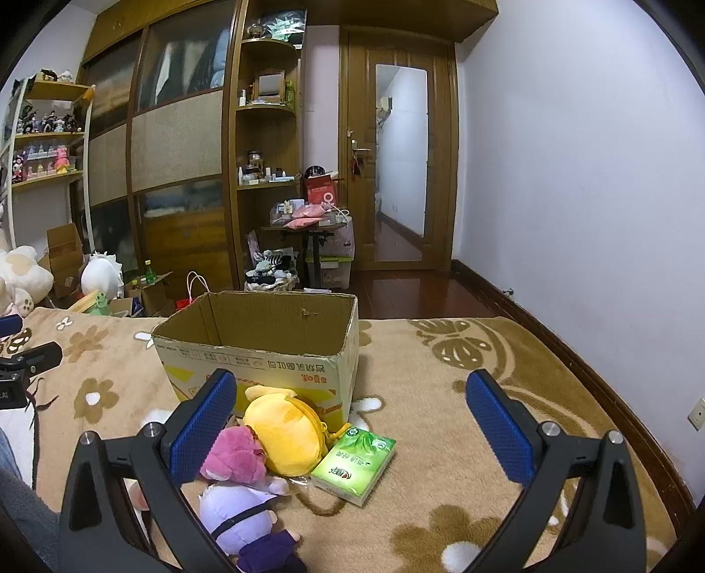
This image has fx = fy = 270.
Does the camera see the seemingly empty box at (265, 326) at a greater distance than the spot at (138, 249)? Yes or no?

no

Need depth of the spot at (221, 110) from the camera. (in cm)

The distance between the lens and the spot at (221, 110) is 105 centimetres.

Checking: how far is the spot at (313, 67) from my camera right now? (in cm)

From the viewpoint of this photo, the spot at (313, 67) is 146 centimetres away.

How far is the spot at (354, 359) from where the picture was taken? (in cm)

The depth of the spot at (354, 359) is 34 centimetres.

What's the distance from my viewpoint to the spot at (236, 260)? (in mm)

In this image, the depth of the spot at (236, 260) is roughly 1364 millimetres.

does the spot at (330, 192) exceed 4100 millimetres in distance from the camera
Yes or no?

no

